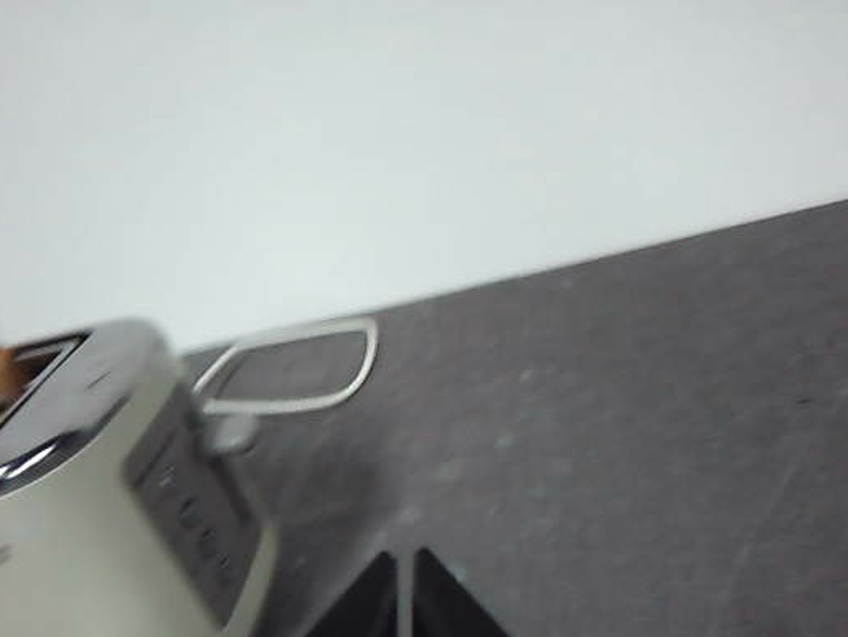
Centering the claw on the toaster means moving it 14.4 cm to the left and 11.8 cm down.
The fingertips would draw even with the toaster after a forward move of 16.7 cm.
